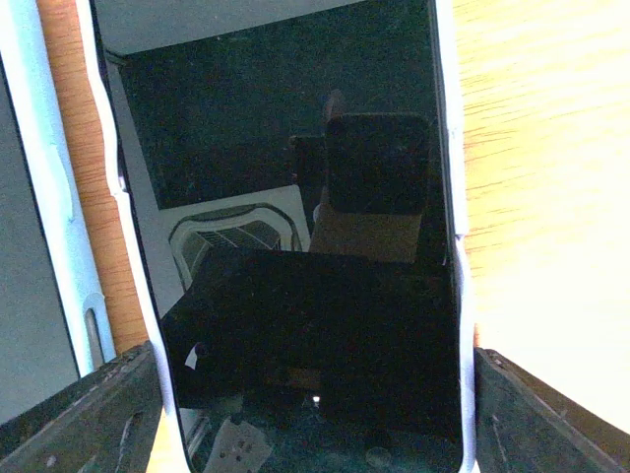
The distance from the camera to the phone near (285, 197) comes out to 8cm.
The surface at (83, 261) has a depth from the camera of 10cm.
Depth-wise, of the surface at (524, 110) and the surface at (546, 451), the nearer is the surface at (546, 451).
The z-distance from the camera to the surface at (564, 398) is 7cm.
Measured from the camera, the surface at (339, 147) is 8cm away.
